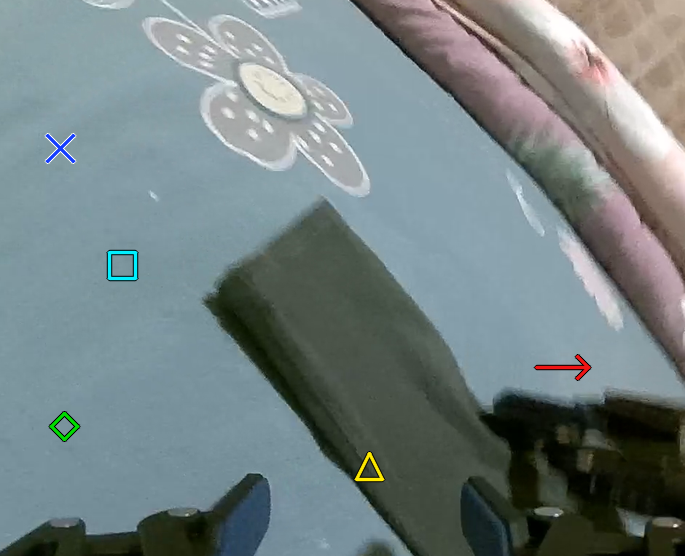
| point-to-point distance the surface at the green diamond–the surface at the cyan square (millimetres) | 64 |
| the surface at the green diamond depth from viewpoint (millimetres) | 129 |
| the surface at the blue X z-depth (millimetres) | 189 |
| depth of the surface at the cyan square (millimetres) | 176 |
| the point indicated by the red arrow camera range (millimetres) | 435 |
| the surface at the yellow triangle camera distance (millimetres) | 187 |
